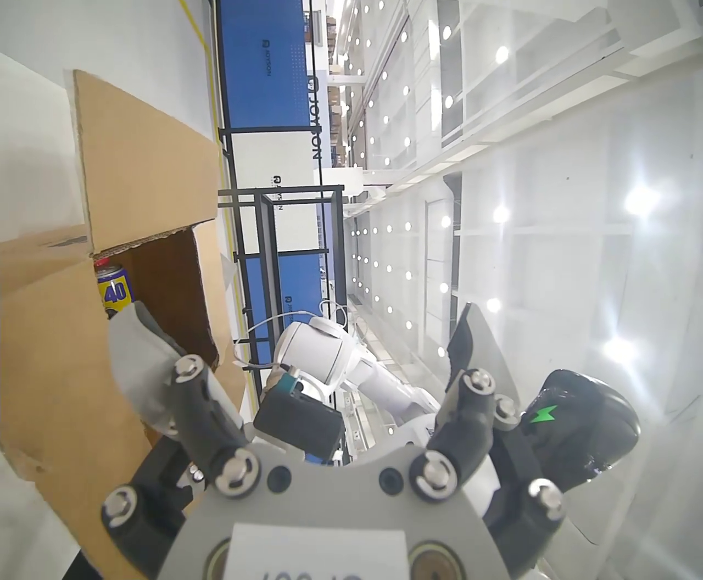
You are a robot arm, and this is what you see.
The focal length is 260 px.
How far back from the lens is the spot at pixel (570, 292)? Approx. 3.961 meters.
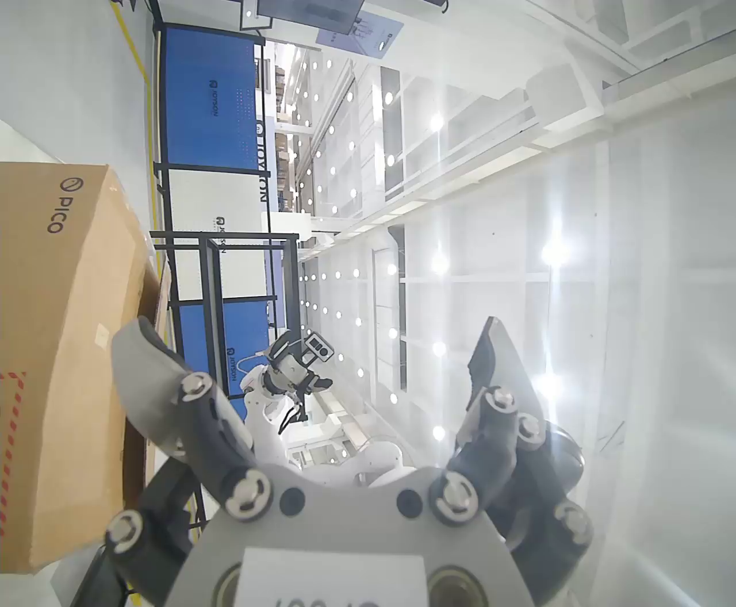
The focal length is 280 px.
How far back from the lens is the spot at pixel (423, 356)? Approx. 5.904 meters.
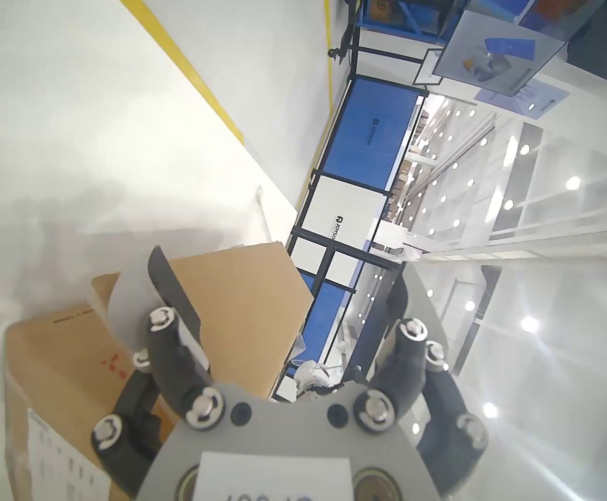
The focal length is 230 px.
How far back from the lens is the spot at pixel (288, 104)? Approx. 1.756 meters.
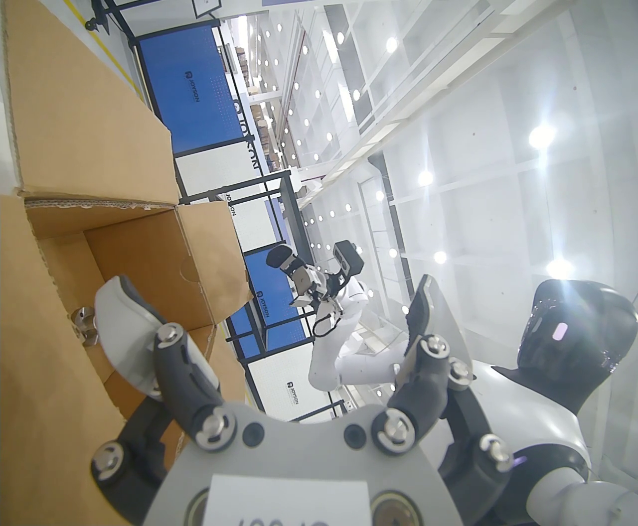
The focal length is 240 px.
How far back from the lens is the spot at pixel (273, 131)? Approx. 7.561 meters.
